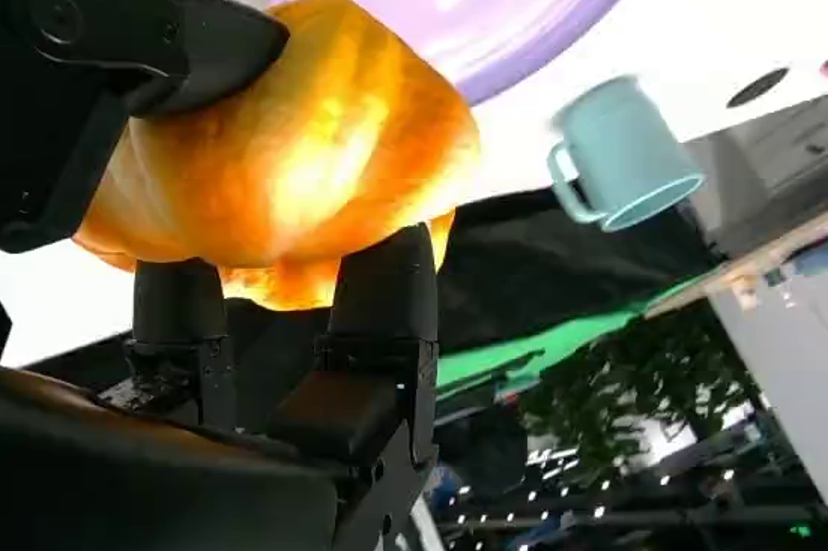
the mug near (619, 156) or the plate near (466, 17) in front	The plate
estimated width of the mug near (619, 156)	9.1 centimeters
